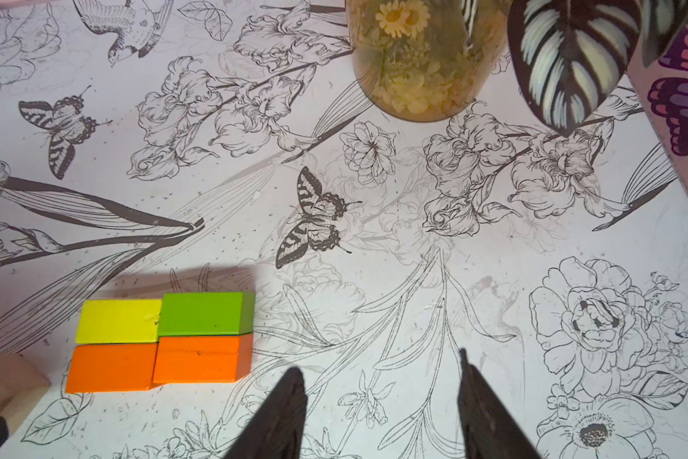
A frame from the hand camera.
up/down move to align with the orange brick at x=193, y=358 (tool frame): Down: 114 millimeters
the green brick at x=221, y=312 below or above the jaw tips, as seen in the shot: Above
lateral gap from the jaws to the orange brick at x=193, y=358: Left: 140 millimeters
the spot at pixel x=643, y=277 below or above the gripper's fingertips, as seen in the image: Above
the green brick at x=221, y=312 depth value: 247 millimeters
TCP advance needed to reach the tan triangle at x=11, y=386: 91 millimeters
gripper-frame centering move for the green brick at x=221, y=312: Left: 124 millimeters; down: 93 millimeters
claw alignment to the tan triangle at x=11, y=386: Left: 274 millimeters; down: 132 millimeters
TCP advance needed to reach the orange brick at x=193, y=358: 101 millimeters
